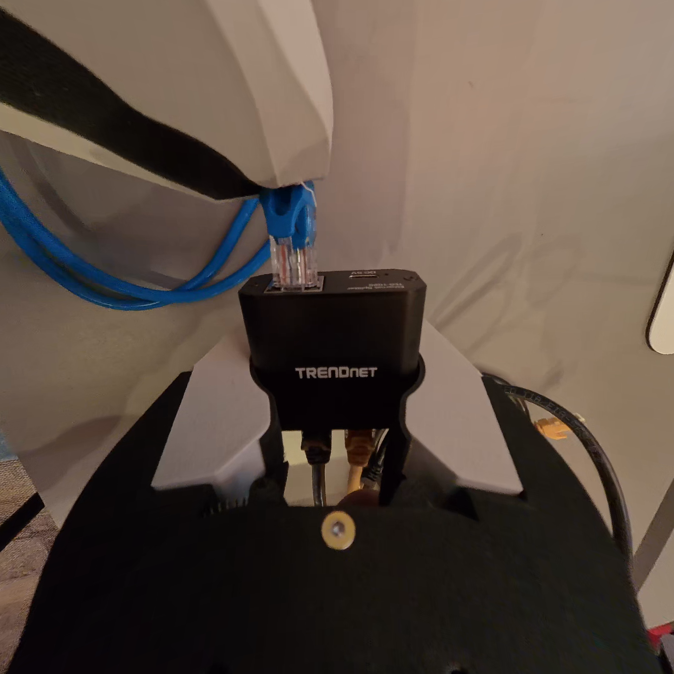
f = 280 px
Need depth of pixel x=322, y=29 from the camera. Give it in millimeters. It's about 130 millimeters away.
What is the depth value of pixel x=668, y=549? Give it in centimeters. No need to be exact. I'd say 37 centimeters.
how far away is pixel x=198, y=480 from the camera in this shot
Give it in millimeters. Estimated at 61 millimeters.
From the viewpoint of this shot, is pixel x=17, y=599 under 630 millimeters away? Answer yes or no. No
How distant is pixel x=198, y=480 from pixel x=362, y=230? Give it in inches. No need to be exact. Roughly 6 inches.
